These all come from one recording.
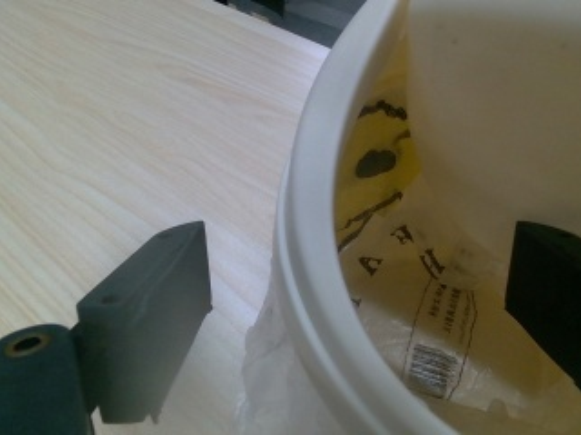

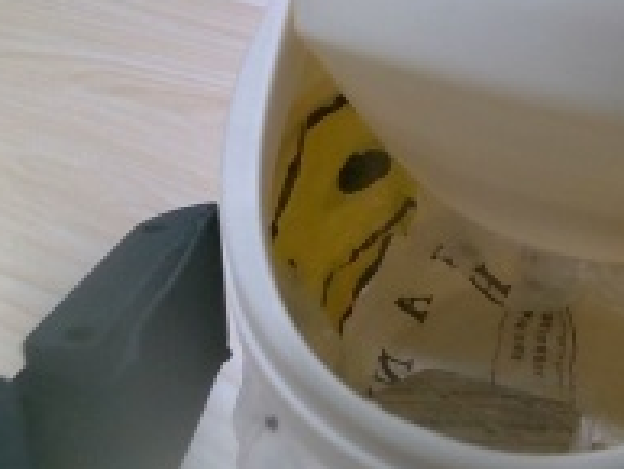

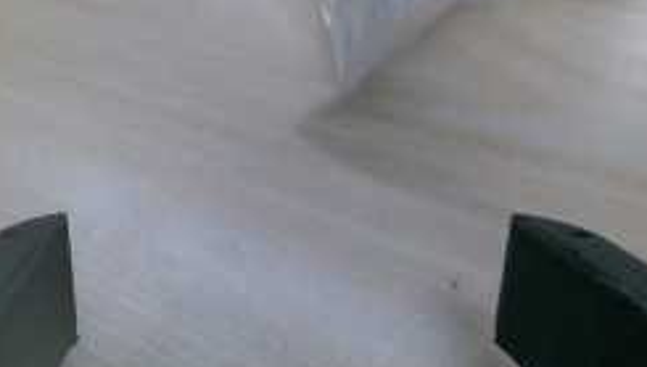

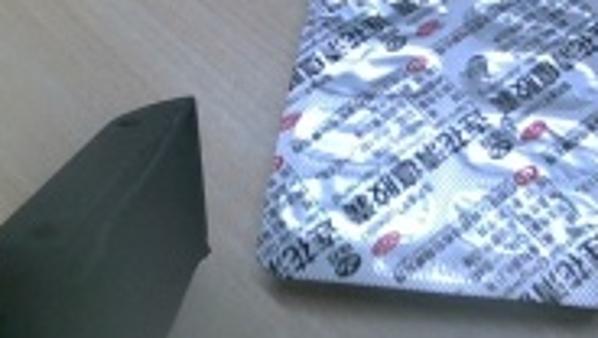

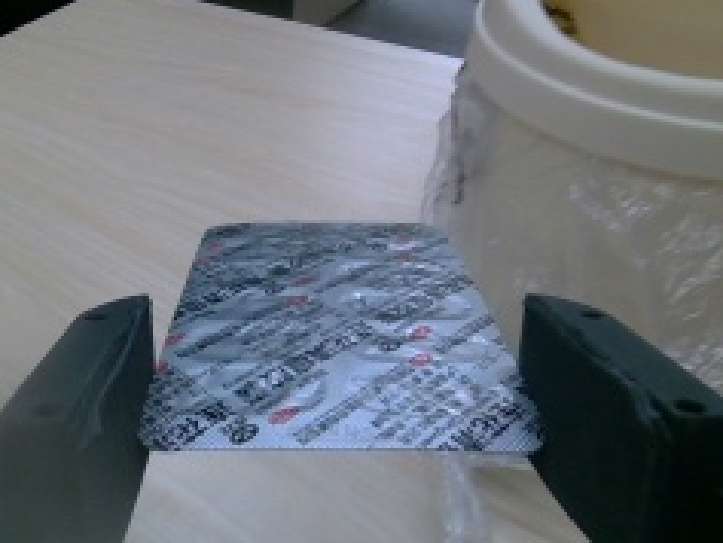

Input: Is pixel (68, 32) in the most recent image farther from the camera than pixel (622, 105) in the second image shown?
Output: Yes.
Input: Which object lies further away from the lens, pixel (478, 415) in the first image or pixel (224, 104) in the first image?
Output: Pixel (224, 104) in the first image.
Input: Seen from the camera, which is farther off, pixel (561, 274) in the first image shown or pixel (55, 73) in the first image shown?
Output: Pixel (55, 73) in the first image shown.
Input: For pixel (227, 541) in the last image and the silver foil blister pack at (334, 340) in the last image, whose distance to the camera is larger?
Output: Pixel (227, 541) in the last image.
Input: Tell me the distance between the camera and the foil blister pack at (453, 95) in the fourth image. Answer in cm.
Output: 12.1 centimetres.
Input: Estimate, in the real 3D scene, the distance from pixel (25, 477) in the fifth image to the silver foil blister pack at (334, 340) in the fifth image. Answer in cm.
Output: 5.3 centimetres.
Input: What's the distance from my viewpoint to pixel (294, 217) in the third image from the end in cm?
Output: 13.1 centimetres.
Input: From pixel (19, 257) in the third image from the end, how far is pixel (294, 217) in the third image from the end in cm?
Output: 6.6 centimetres.
